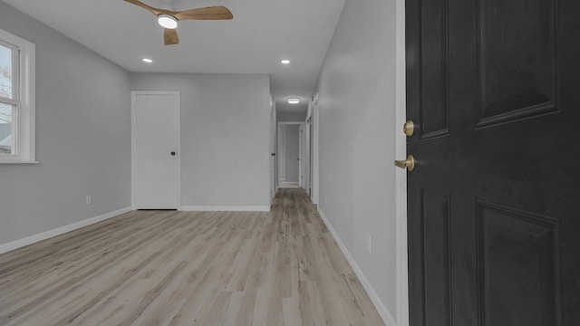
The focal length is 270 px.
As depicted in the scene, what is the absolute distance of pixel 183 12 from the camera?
2490 mm

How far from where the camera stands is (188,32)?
3307 mm

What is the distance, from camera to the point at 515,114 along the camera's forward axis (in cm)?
50

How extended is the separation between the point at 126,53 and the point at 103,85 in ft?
2.06

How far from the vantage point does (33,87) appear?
295 centimetres

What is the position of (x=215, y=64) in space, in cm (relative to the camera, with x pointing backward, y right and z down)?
(-442, -122, -161)

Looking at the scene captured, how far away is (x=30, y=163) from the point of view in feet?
9.48

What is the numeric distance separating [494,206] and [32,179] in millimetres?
4019

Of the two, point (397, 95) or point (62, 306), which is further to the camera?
point (62, 306)

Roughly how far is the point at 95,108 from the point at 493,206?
475cm

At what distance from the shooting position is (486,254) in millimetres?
593

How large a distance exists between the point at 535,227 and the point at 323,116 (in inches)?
150

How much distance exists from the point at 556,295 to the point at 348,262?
2.03 metres

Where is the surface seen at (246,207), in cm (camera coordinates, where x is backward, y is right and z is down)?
(-485, -79, 81)

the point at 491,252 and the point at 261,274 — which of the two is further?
the point at 261,274

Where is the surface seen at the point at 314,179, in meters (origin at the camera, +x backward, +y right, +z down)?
(-5.57, 0.50, 0.35)

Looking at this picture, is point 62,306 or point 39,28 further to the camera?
point 39,28

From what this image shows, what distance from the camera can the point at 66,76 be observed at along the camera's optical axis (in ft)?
11.1

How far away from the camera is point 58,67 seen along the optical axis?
3.27 meters

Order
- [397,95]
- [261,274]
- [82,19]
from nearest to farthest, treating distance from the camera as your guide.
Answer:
[397,95], [261,274], [82,19]

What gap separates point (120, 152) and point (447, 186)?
4.99 m

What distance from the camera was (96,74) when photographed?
3941 mm

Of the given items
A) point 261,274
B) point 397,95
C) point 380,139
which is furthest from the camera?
point 261,274
